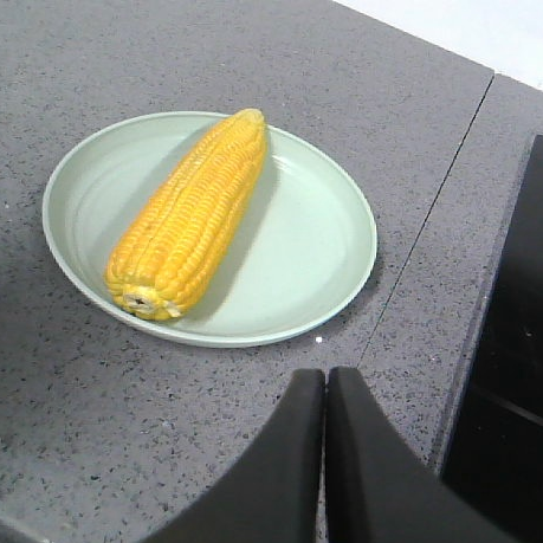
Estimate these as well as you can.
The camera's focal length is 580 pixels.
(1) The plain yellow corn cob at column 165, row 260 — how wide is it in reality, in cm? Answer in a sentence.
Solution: The real width of the plain yellow corn cob at column 165, row 260 is roughly 4.9 centimetres.
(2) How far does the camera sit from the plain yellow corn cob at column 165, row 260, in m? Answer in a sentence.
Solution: The range from the camera to the plain yellow corn cob at column 165, row 260 is 0.296 metres.
